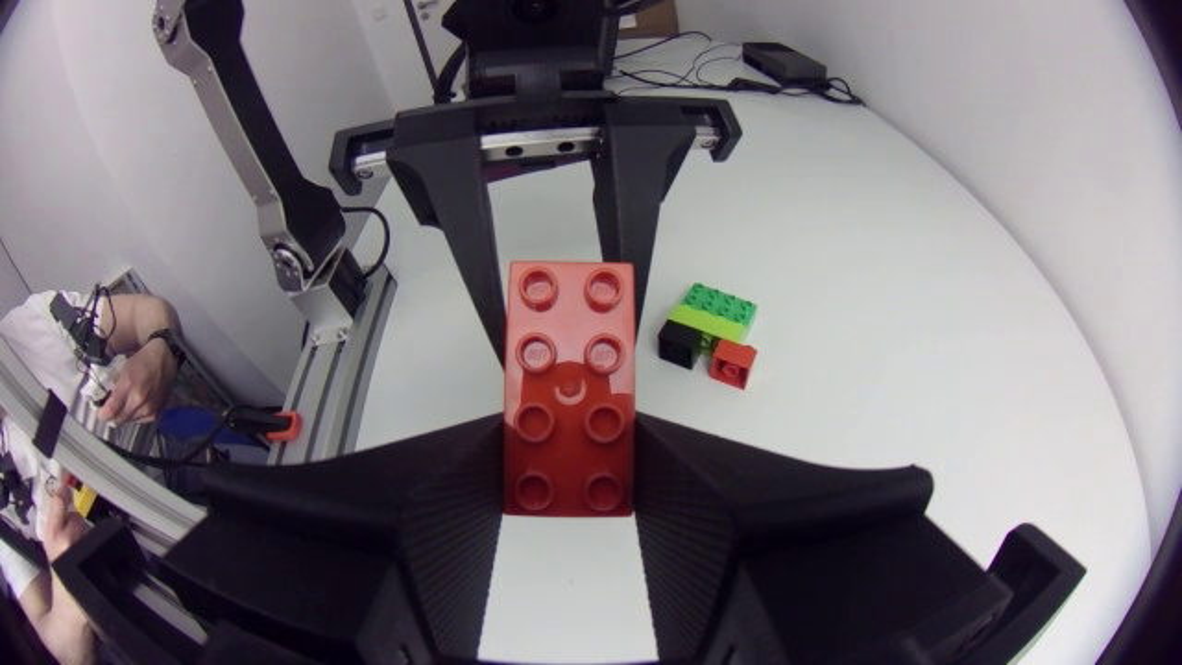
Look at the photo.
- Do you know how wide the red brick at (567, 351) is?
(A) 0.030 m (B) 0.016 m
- (A)
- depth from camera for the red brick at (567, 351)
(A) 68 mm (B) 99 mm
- (B)
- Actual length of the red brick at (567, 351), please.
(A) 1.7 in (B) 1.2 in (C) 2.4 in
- (C)
